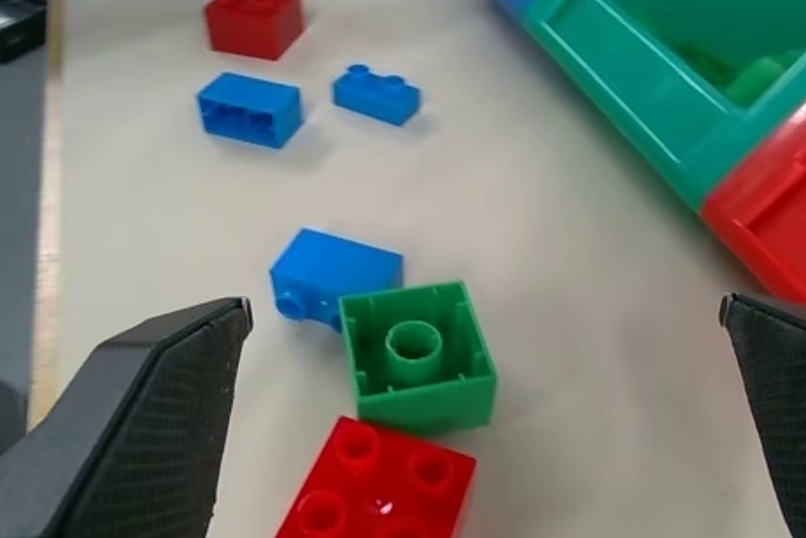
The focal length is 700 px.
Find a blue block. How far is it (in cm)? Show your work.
Location: (247, 109)
Opposite edges: (199, 99), (302, 121)
Apparent size = √((302 − 199)² + (121 − 99)²) = 105 px
Physical size ≈ 3.6 cm
Depth = focal length × physical size / apparent size = 700 × 3.6 / 105 = 24.0 cm
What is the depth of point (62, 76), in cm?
27.4
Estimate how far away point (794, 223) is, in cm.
18.4
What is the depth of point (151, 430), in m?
0.069
